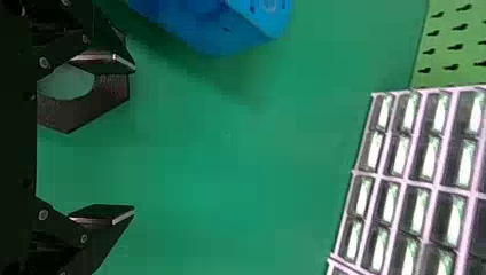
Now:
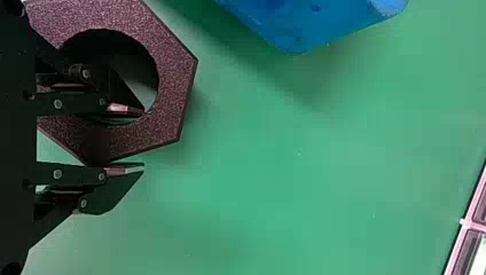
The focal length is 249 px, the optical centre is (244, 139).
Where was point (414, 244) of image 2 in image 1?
[322, 193]
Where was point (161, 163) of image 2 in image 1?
[116, 155]
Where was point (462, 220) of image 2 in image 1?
[352, 170]
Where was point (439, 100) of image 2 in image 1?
[329, 83]
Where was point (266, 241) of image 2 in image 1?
[211, 206]
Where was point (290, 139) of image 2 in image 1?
[221, 124]
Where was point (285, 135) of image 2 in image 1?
[217, 121]
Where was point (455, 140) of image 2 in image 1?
[343, 112]
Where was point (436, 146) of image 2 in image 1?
[330, 118]
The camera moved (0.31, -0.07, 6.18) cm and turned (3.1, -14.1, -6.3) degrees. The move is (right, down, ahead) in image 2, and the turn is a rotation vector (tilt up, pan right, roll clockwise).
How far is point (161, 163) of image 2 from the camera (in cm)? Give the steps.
Same point in image 1: (116, 155)
Lens distortion: small
Without the rotation = (116, 155) rotated by (-3.1, 14.1, 6.3) degrees = (184, 157)
Parallax in x = 184 − 161 = 23 px
Pixels from centre = 184 − 244 = -60 px
Depth = (focal length × move right − pixels from centre × move ahead) / parallax = (249 × 0.31 − (-60) × 6.18) / 23 = (77.19 − (-370.8)) / 23 = 447.99 / 23 = 19.5 cm
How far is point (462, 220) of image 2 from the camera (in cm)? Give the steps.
Same point in image 1: (352, 170)
Lens distortion: small
Without the rotation = (352, 170) rotated by (-3.1, 14.1, 6.3) degrees = (431, 207)
Parallax in x = 431 − 462 = -31 px
Pixels from centre = 431 − 244 = 187 px
Depth = (focal length × move right − pixels from centre × move ahead) / parallax = (249 × 0.31 − 187 × 6.18) / (-31) = (77.19 − 1155.66) / (-31) = -1078.47 / (-31) = 34.8 cm
